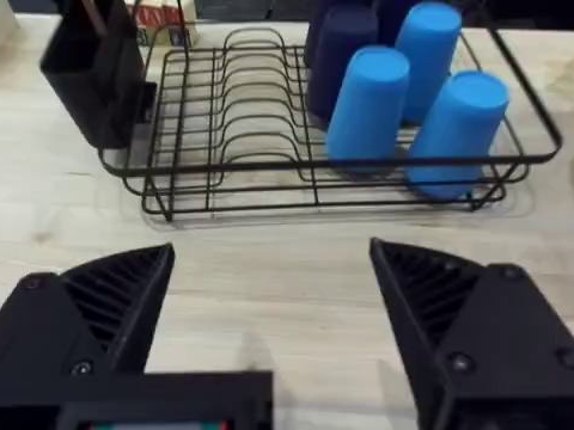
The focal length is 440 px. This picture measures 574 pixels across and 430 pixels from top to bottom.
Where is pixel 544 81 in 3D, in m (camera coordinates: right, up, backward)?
(0.335, 0.174, -0.584)

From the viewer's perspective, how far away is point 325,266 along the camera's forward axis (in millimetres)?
414

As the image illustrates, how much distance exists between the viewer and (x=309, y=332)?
37.8 cm

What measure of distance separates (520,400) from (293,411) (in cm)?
25.8

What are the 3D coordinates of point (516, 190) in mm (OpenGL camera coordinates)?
(242, 26, -475)

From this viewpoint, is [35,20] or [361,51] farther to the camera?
[35,20]

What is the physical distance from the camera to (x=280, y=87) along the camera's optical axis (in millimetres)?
562

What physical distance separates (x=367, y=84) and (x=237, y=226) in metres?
0.182

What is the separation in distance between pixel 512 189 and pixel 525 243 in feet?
0.222

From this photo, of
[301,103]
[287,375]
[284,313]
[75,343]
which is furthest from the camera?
[301,103]

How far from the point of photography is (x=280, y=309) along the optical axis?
0.388 m

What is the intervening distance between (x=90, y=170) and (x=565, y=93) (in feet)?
1.928

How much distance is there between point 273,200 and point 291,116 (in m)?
0.129

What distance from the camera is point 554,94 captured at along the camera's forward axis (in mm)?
568

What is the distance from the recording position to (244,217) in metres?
0.444

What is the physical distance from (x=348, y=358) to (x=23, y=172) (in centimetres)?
39.5

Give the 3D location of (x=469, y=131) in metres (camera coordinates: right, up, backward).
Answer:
(0.155, 0.071, -0.380)

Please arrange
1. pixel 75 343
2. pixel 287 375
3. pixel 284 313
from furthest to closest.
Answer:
1. pixel 284 313
2. pixel 287 375
3. pixel 75 343

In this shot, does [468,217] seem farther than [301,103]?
No

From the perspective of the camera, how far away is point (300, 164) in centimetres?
36.3

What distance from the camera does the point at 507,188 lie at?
47.7cm

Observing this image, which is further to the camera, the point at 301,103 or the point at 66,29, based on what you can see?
the point at 301,103

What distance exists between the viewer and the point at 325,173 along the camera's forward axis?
48.0cm
